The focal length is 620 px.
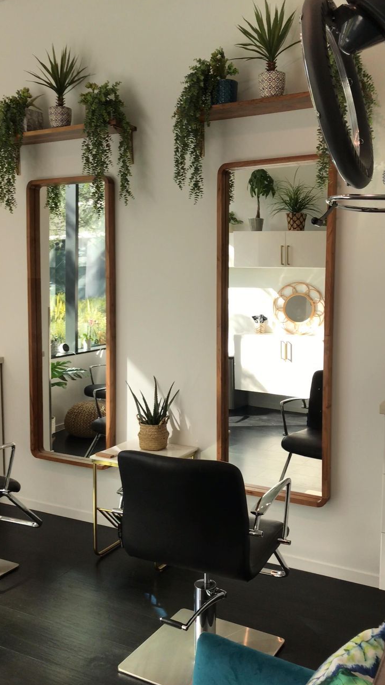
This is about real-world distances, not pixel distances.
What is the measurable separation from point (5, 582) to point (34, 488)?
973 mm

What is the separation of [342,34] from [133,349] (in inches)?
114

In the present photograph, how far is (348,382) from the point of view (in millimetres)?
2893

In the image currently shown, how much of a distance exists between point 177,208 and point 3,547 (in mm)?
2043

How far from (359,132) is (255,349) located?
94.6 inches

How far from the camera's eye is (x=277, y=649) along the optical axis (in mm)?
2380

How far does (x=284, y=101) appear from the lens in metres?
2.79

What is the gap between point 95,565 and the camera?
314 cm

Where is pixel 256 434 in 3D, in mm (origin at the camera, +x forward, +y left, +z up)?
(3158, -325, -469)

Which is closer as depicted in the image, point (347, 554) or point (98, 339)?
point (347, 554)

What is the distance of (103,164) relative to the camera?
3.28 m

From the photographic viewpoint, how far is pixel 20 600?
9.10 feet

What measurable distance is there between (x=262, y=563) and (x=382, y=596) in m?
0.99

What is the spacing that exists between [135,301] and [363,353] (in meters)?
1.27

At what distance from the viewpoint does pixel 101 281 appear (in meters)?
3.49

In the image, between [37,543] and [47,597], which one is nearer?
[47,597]

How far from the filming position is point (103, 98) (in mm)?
3191

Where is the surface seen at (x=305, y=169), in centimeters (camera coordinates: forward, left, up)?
(290, -53, 81)

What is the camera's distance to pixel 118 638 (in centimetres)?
249

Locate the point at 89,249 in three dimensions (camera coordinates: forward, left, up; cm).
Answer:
(352, 58, 53)
